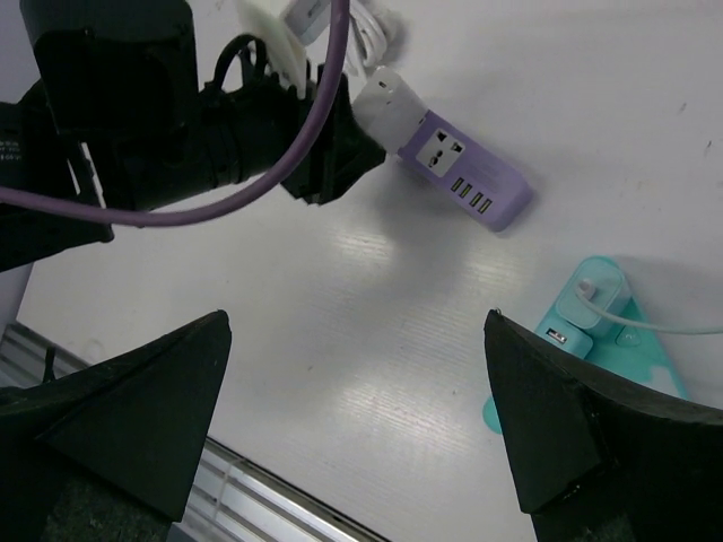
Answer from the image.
After giving the photo a quarter turn to the left, is the gripper above or below the purple power strip? -> below
If someone wants the gripper to touch the purple power strip, which way, left or right, should they move it in the camera's view? -> right
